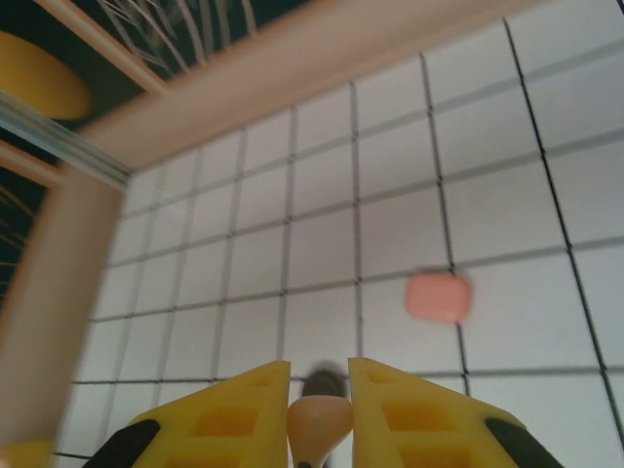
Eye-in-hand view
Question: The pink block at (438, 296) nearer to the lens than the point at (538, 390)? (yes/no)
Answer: no

